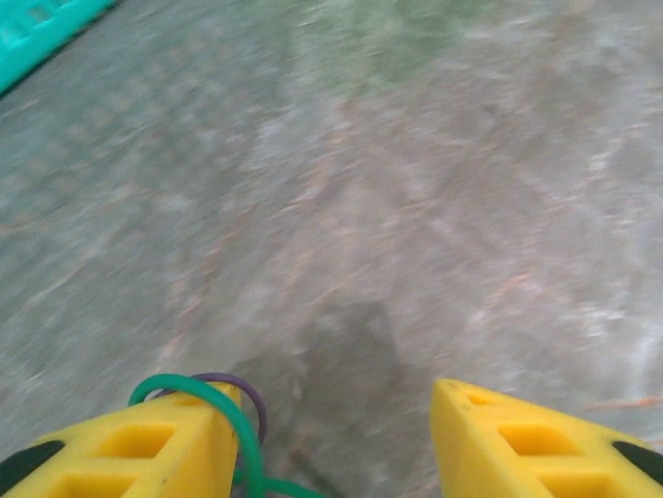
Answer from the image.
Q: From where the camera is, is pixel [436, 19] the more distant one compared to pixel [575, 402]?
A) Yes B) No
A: A) Yes
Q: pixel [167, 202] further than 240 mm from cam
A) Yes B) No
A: B) No
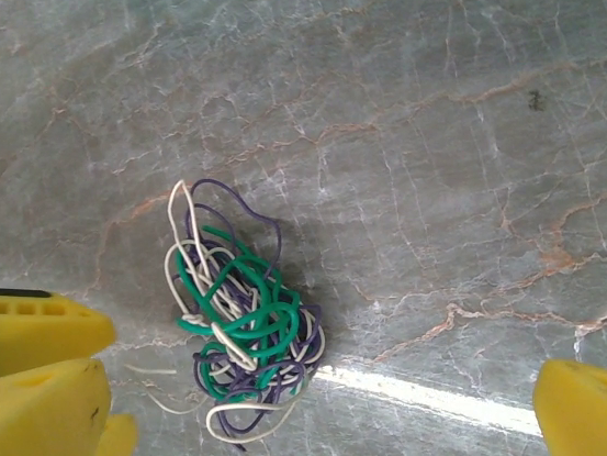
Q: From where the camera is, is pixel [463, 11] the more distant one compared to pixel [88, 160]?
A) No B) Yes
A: A) No
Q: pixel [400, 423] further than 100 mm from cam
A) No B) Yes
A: B) Yes
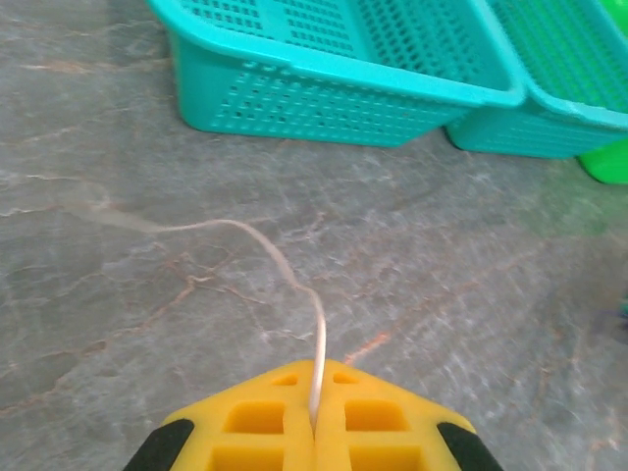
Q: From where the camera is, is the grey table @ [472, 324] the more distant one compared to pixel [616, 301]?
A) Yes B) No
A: B) No
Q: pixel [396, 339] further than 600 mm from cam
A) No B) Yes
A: A) No
